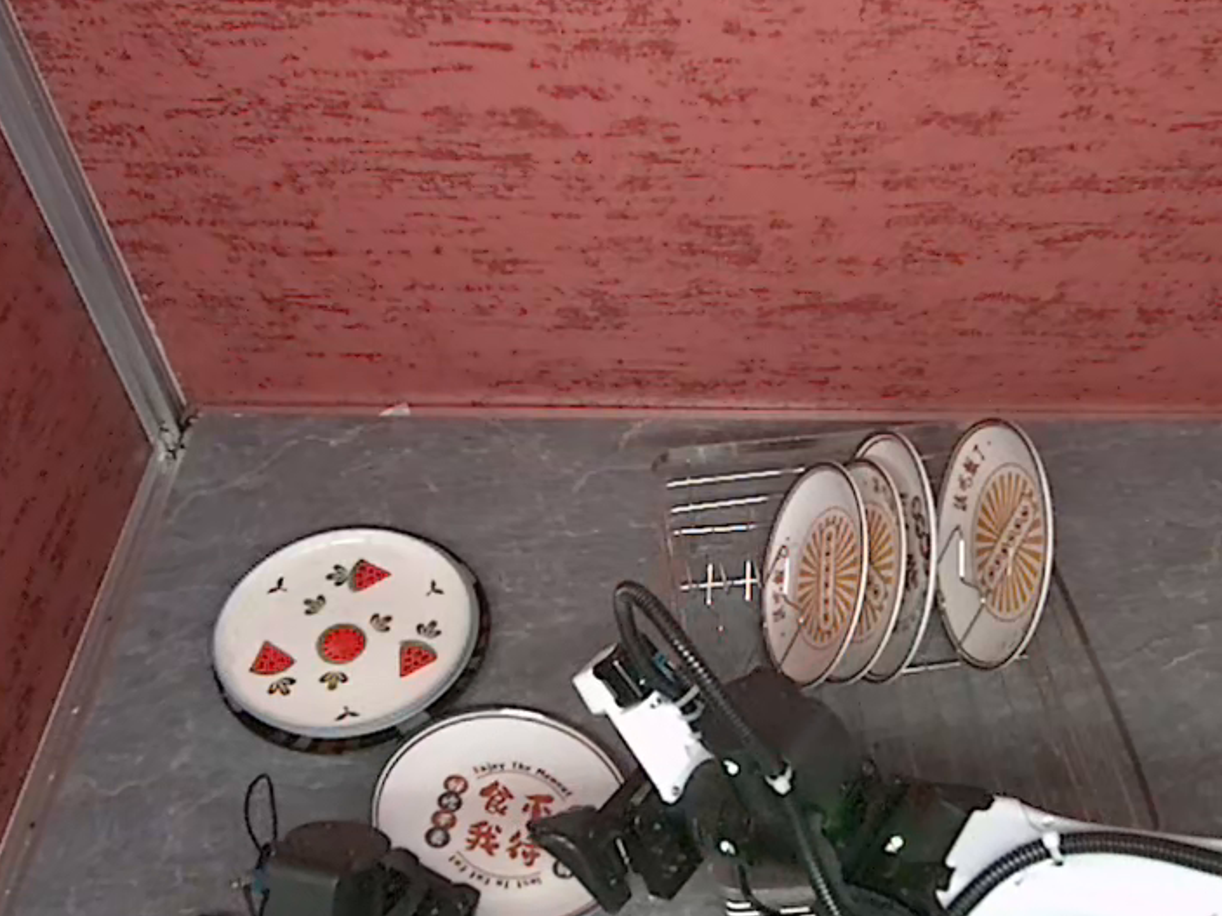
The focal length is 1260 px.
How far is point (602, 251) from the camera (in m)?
1.133
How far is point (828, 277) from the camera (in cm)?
114.5
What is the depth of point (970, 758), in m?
1.008
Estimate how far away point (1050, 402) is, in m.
1.277
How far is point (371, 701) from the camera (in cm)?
99.5
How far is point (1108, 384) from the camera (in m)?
1.263
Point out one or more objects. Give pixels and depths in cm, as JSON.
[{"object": "dark striped rim plate", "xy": [341, 637], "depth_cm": 103.9}, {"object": "watermelon pattern plate", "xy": [341, 631], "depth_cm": 104.2}]
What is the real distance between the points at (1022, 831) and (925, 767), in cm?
37.3
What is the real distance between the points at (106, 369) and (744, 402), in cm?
61.5
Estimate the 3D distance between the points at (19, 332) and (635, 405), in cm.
55.2
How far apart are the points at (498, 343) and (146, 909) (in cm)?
58.5
